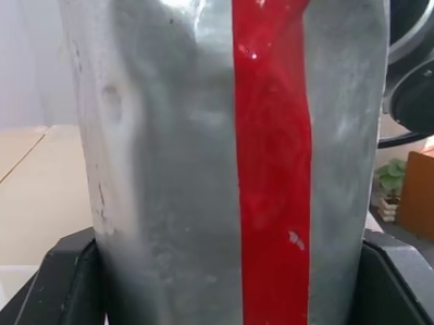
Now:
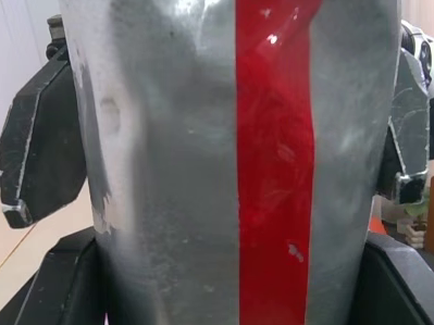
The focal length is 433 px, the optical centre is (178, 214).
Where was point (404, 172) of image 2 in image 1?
moved
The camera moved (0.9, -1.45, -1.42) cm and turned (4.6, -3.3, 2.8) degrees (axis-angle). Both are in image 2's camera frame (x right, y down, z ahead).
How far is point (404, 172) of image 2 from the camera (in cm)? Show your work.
In image 1: it moved, so can't triangulate
Depth ≈ 6.8 cm
